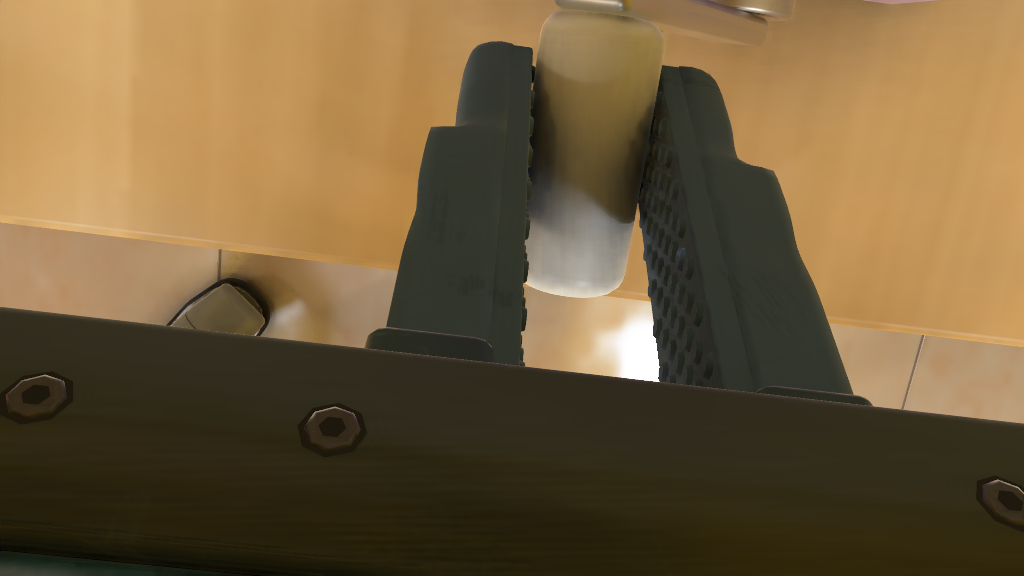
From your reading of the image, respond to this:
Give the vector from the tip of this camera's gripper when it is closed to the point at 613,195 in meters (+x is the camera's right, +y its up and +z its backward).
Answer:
(0.003, -0.017, 0.014)

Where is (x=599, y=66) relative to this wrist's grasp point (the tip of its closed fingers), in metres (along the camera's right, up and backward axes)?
(0.000, 0.002, 0.021)

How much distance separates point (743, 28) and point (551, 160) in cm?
6.1

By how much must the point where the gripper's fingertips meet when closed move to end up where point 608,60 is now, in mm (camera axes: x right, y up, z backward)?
(2, 2, 21)

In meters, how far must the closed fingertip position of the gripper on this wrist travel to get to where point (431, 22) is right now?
0.127

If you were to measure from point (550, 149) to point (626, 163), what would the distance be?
12mm

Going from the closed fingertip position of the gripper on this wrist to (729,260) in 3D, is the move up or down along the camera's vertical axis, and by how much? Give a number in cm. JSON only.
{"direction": "down", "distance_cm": 2.8}

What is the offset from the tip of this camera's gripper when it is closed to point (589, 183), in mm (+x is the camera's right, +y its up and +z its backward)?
(-1, -15, 16)

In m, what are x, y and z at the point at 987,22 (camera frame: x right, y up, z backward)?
(0.147, 0.082, -0.264)

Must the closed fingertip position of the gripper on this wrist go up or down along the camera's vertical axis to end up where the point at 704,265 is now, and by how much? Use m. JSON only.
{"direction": "down", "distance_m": 0.029}

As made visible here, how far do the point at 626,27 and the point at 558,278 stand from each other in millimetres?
40

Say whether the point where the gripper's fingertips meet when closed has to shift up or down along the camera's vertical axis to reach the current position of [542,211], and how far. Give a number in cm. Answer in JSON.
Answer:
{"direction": "down", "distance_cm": 1.9}

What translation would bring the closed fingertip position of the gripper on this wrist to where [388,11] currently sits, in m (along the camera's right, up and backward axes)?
(-0.050, 0.052, -0.110)

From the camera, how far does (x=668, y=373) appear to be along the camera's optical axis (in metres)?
0.111

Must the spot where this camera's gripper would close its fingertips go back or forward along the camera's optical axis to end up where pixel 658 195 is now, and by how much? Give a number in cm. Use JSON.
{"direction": "back", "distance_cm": 1.9}

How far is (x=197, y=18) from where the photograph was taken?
25.8cm

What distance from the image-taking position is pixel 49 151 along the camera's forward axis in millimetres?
268

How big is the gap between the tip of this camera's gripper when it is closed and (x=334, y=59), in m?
0.138

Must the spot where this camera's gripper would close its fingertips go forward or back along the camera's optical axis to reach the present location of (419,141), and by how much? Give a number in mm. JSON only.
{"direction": "forward", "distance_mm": 121}

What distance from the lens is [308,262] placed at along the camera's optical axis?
1102 mm
